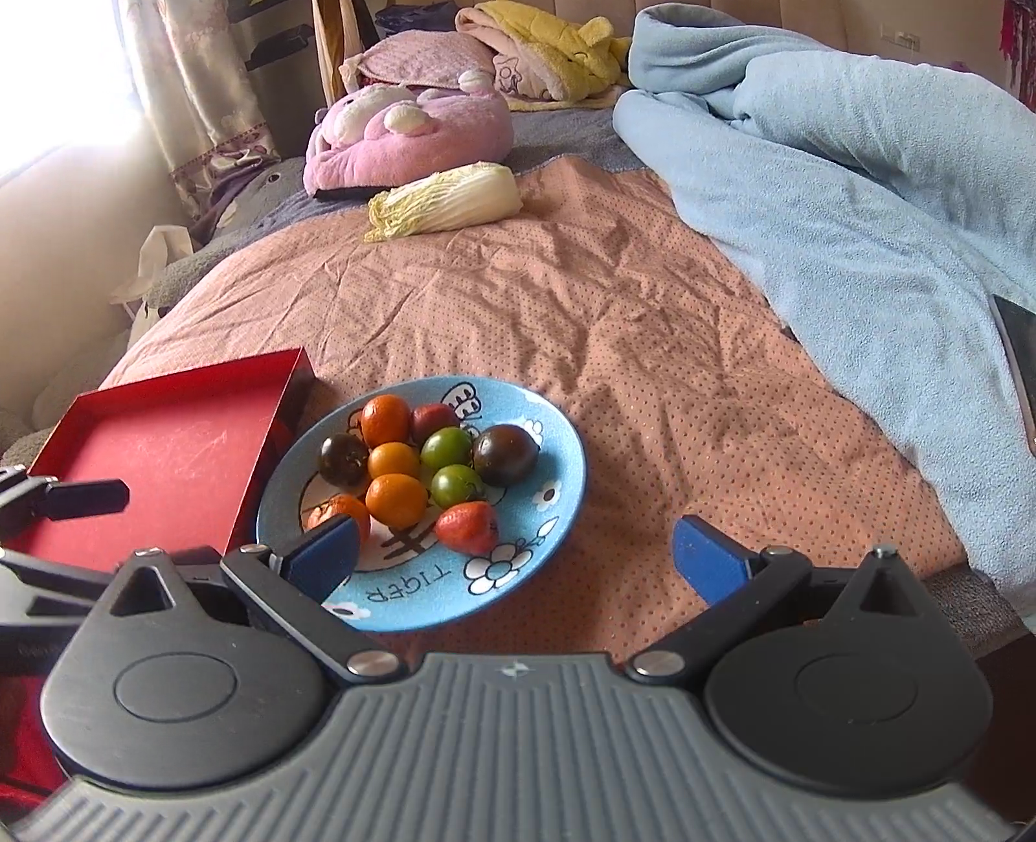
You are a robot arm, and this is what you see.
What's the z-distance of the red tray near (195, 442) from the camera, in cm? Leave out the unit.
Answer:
35.2
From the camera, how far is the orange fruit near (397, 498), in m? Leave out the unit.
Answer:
0.266
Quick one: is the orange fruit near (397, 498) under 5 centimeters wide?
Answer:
yes
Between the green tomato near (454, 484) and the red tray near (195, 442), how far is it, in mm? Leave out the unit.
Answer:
257
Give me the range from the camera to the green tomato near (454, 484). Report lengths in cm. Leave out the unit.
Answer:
26.9
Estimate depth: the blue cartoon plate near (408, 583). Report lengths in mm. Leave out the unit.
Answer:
247
